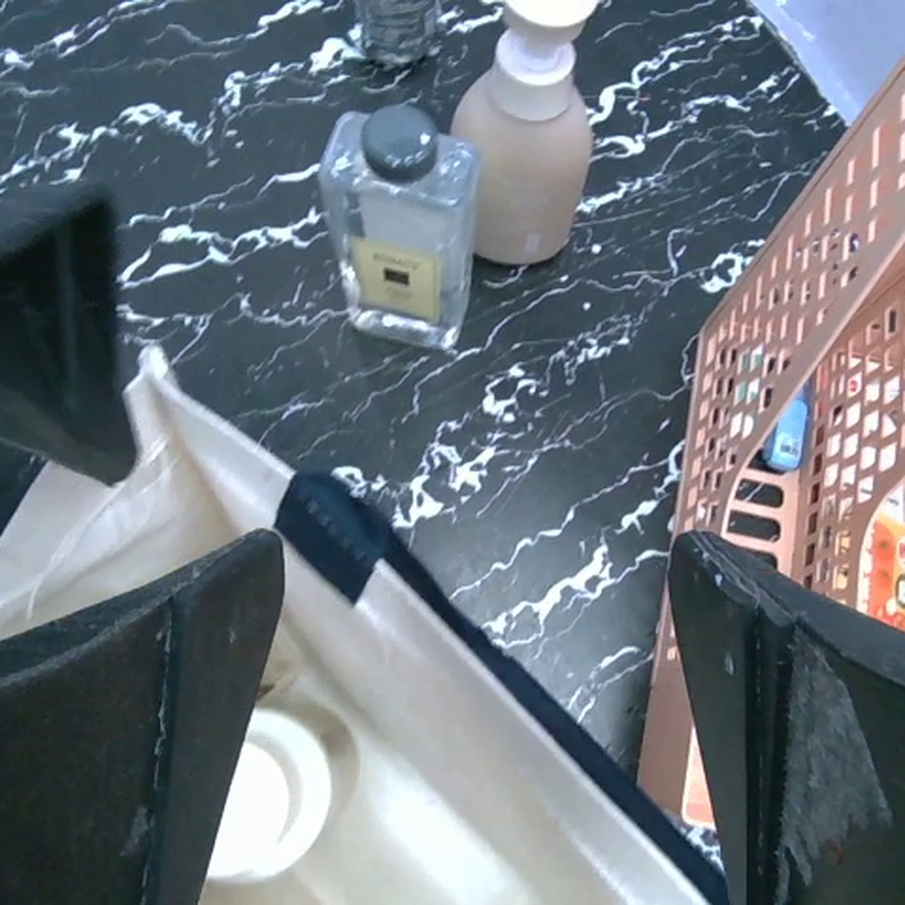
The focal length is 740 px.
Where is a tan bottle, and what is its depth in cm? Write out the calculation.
Location: (526, 161)
Opposite edges: (451, 129), (590, 134)
Size in pixels = √((590 - 451)² + (134 - 129)²) = 139 px
Physical size ≈ 8.3 cm
Depth = focal length · physical size / size in pixels = 740 · 8.3 / 139 = 44.2 cm
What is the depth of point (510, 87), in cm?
39.0
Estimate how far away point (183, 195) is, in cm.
52.5
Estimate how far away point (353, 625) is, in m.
0.245
